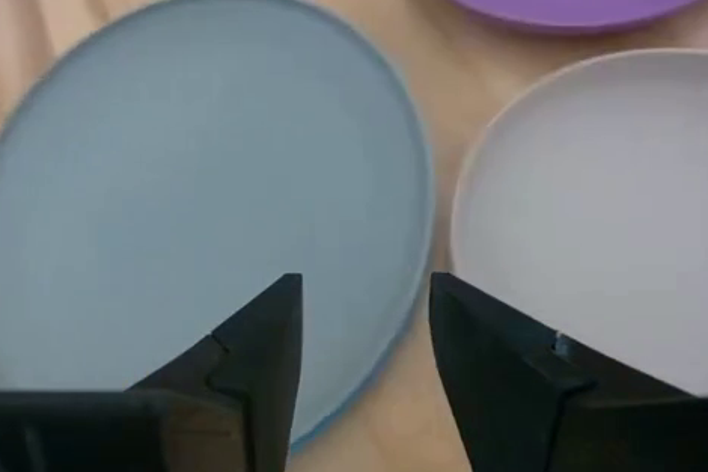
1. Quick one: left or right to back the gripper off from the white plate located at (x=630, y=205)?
left
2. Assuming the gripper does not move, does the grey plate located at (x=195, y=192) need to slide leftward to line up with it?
no
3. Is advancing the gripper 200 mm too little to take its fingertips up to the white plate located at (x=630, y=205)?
no
